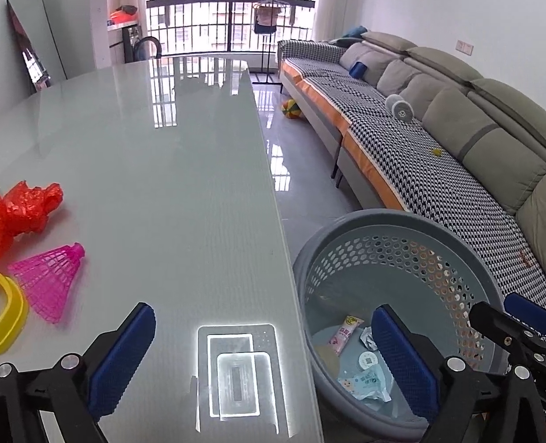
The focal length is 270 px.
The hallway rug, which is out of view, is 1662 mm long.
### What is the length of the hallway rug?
The hallway rug is 1662 mm long.

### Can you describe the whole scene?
A glossy grey tabletop fills the left side, with a crumpled red item, a pink item and a yellow ring-shaped item near its edge. To the right, a round grey bin holds a few wrappers and other litter, and a long sofa with cushions runs along the wall behind it. Light comes in through a barred window at the far end, and dark gripper fingers with blue pads reach in from the bottom corners.

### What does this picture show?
A gripper's view of a shiny grey tabletop beside a round grey bin, with a long sofa and a bright window beyond.

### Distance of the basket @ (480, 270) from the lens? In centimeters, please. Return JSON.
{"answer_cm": 25.4}

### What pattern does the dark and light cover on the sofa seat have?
It has a small black-and-white checked pattern.

